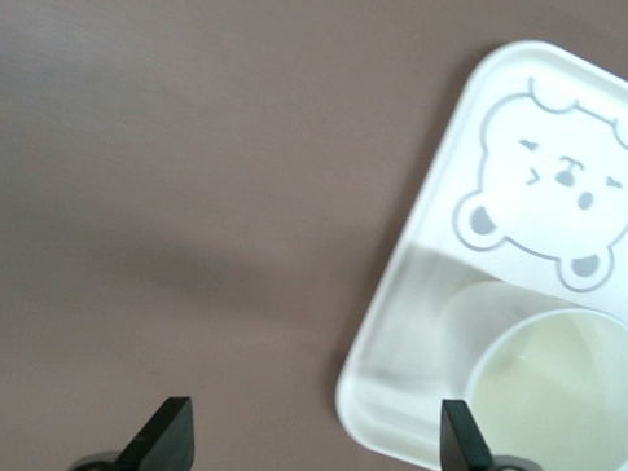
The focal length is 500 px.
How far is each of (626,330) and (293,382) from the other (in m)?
0.16

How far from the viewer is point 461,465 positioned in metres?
0.12

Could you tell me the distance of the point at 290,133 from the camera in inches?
9.73

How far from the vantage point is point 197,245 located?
254 mm

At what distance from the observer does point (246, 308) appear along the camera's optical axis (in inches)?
10.21

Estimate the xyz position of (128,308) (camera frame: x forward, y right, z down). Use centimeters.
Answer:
(25.9, -9.3, 3.7)

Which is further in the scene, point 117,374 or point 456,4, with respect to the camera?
point 117,374

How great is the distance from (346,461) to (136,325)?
0.439 feet

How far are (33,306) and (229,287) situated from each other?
0.321 ft

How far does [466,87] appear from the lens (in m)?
0.24

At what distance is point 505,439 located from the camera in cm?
24.8

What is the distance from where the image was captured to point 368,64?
0.24 m

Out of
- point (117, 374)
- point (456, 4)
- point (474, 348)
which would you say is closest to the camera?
point (474, 348)

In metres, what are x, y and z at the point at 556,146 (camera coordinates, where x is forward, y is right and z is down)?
(0.245, 0.122, -0.045)

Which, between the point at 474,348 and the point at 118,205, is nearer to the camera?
the point at 474,348

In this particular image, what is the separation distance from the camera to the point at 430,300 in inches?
10.00

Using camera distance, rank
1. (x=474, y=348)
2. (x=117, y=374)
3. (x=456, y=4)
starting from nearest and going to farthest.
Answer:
(x=474, y=348)
(x=456, y=4)
(x=117, y=374)

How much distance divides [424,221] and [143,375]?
0.17 m

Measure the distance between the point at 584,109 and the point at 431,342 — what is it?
0.461ft

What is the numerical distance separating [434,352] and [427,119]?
11.9 cm

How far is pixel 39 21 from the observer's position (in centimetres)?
23.9

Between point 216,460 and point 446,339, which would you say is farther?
point 216,460

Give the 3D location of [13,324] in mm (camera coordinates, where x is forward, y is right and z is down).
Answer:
(259, -150, 45)
